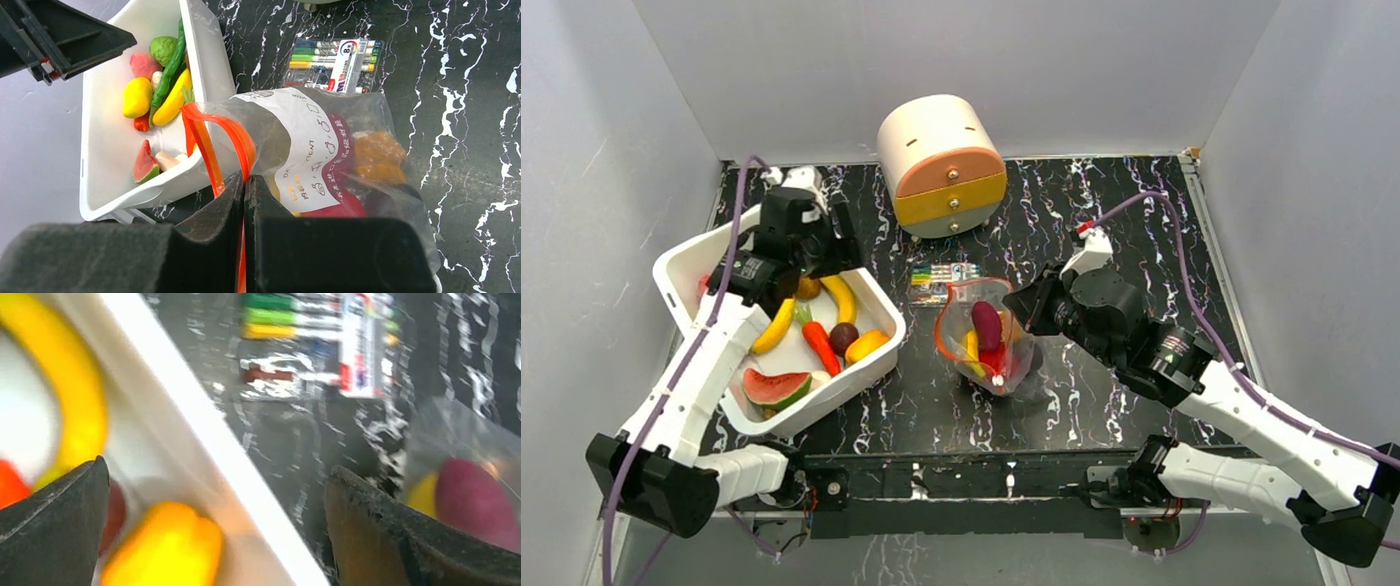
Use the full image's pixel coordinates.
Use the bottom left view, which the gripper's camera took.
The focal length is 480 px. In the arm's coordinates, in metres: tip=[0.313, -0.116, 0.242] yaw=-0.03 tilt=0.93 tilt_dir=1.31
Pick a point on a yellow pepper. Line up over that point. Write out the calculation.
Yellow pepper: at (163, 568)
Where the gripper would land: (137, 444)
Offset right in the picture ≈ 0.011 m
Offset up in the picture ≈ -0.079 m
Picture right, in the arm's axes = (cos(yaw), sin(yaw)) = (cos(-0.03), sin(-0.03)) = (1.000, -0.030)
Picture up, in the arm's axes = (-sin(yaw), cos(yaw)) = (0.030, 1.000)
Move = offset right · picture right + offset up · picture up = 0.011 · (1.000, -0.030) + (-0.079) · (0.030, 1.000) = (0.009, -0.079) m
Goal = tip + move = (0.313, -0.116) + (0.009, -0.079) = (0.322, -0.195) m
Length of the move = √(0.009² + (-0.079)²) = 0.080 m
Lined up already (within 0.02 m)? 0.080 ≥ 0.02, so no
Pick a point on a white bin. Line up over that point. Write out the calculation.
White bin: at (137, 354)
Where the gripper would land: (137, 444)
Offset right in the picture ≈ -0.014 m
Offset up in the picture ≈ 0.049 m
Picture right, in the arm's axes = (cos(yaw), sin(yaw)) = (cos(-0.03), sin(-0.03)) = (1.000, -0.030)
Picture up, in the arm's axes = (-sin(yaw), cos(yaw)) = (0.030, 1.000)
Move = offset right · picture right + offset up · picture up = -0.014 · (1.000, -0.030) + 0.049 · (0.030, 1.000) = (-0.013, 0.049) m
Goal = tip + move = (0.313, -0.116) + (-0.013, 0.049) = (0.300, -0.067) m
Length of the move = √((-0.013)² + 0.049²) = 0.051 m
Lined up already (within 0.02 m)? 0.051 ≥ 0.02, so no
